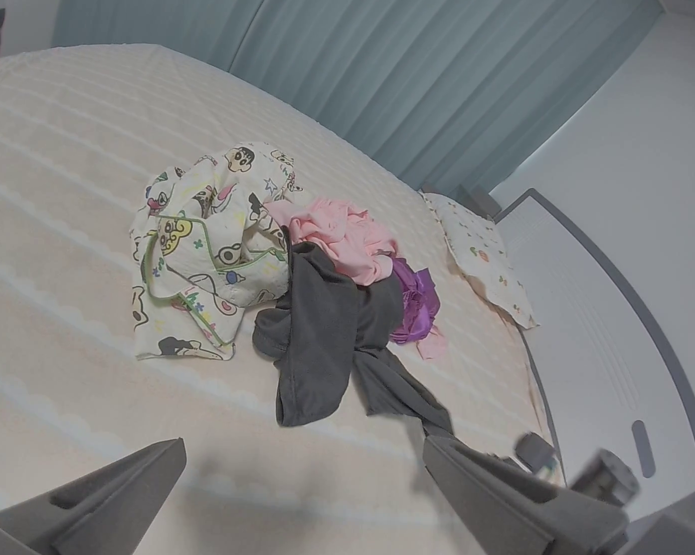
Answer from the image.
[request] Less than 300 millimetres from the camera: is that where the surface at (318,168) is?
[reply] No
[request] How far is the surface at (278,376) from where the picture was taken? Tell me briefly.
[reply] Estimated at 238 millimetres.
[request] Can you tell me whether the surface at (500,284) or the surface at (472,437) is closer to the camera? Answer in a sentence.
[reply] The closer one is the surface at (472,437).
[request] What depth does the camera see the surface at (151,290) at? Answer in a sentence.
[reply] The camera is 185 millimetres from the surface at (151,290).
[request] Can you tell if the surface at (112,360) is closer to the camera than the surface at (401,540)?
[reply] Yes
